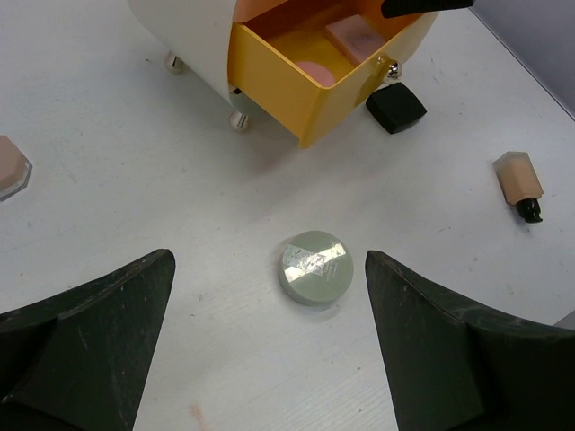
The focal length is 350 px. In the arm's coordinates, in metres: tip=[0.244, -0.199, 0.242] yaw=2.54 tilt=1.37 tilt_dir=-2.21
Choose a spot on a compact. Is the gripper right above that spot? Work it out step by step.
Compact: at (314, 267)
Spot straight below the gripper: (232, 339)
Error right in the picture: about 0.077 m
Error up in the picture: about 0.070 m
Picture right, in the arm's axes = (cos(yaw), sin(yaw)) = (cos(2.54), sin(2.54)) = (-0.824, 0.566)
Picture up, in the arm's axes = (-sin(yaw), cos(yaw)) = (-0.566, -0.824)
Move = error right * picture right + error up * picture up = 0.077 * (-0.824, 0.566) + 0.070 * (-0.566, -0.824) = (-0.103, -0.014) m
New position = tip + move = (0.244, -0.199) + (-0.103, -0.014) = (0.141, -0.213) m
Length of the move = sqrt((-0.103)^2 + (-0.014)^2) = 0.104 m
Lined up (within 0.02 m)? 0.104 >= 0.02, so no
